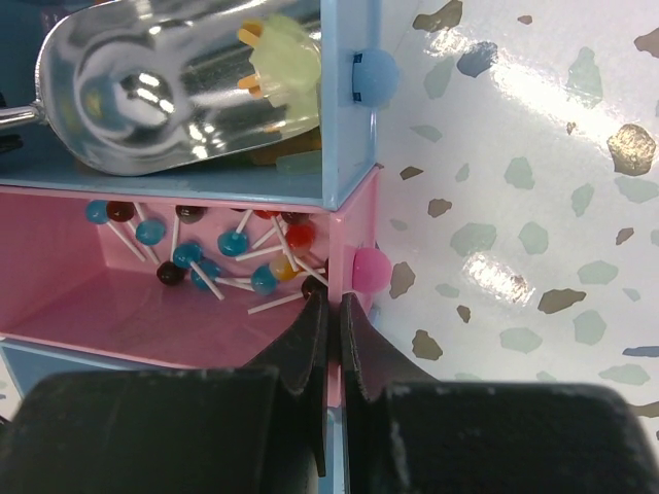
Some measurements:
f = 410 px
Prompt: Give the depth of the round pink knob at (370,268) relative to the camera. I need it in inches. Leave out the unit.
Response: 6.1

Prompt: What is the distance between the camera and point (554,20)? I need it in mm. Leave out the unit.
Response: 150

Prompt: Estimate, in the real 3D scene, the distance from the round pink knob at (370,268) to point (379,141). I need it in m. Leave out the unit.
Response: 0.063

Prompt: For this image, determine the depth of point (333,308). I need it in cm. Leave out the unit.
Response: 13.2

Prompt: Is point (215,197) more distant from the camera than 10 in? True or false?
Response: False

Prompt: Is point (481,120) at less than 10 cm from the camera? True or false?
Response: False

